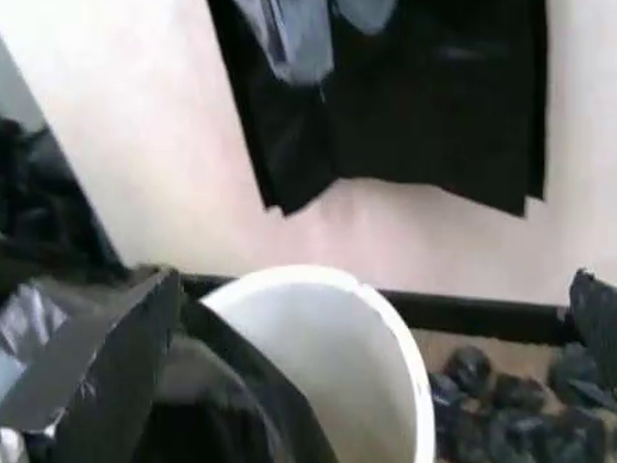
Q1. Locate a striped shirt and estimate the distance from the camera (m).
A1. I can't answer that: there isn't a striped shirt in the photo.

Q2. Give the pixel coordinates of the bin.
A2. (370, 372)

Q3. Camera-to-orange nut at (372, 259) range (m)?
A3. I can't spot any orange nut.

